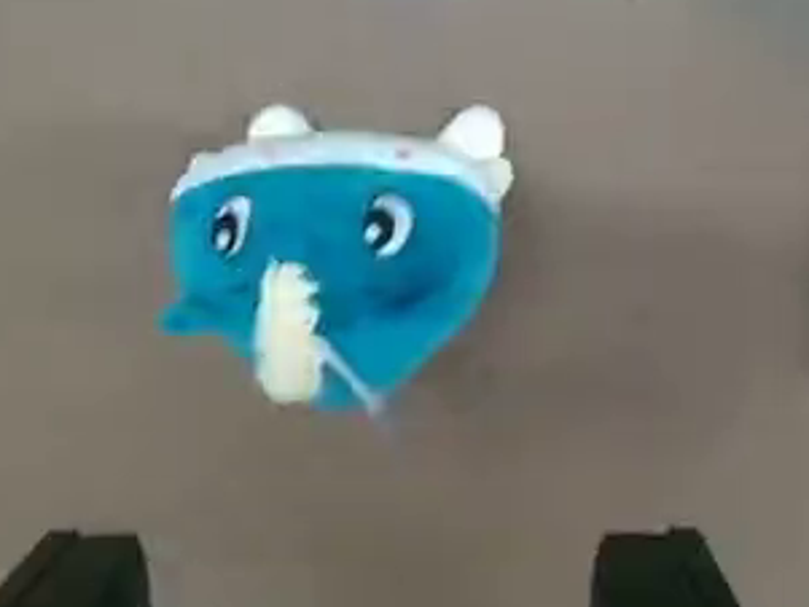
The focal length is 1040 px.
the small blue doll at pixel (334, 251) span across: 133 mm.
range to the small blue doll at pixel (334, 251): 392 mm.
